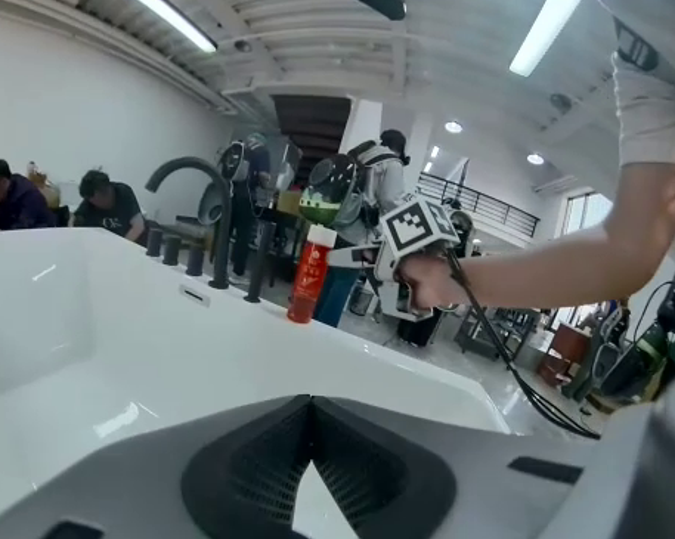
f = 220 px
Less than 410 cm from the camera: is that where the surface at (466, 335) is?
Yep
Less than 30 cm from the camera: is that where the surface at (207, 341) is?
Nope
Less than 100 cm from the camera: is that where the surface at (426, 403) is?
Yep
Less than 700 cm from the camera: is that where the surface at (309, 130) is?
Yep
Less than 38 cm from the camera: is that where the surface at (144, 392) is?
Nope
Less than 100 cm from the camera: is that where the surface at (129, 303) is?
Yep
